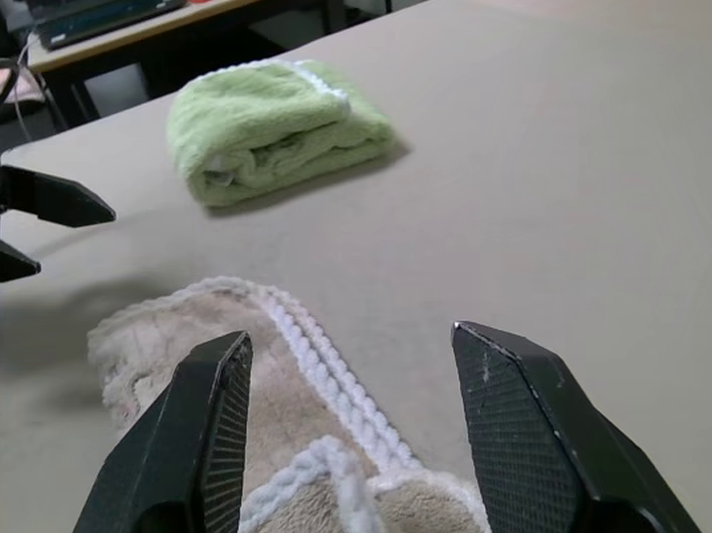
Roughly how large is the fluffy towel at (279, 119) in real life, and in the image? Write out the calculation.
Physical size ≈ 14.7 cm
Edges: (174, 153), (358, 94)
Apparent size = √((358 − 174)² + (153 − 94)²) = 193 px
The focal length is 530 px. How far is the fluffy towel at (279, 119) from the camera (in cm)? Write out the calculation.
Distance from the camera = focal length × physical size / apparent size = 530 × 14.7 / 193 = 40.4 cm
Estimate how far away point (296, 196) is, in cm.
38.7
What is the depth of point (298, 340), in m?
0.263
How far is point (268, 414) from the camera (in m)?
0.235
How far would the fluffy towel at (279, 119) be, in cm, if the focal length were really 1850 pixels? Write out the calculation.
Distance from the camera = focal length × physical size / apparent size = 1850 × 14.7 / 193 = 140.9 cm
